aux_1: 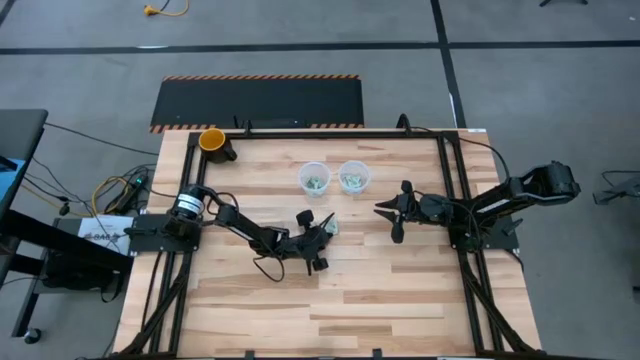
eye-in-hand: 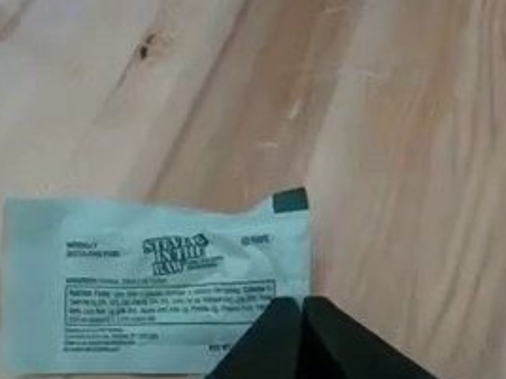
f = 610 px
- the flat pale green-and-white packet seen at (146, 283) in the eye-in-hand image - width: 3.4 cm
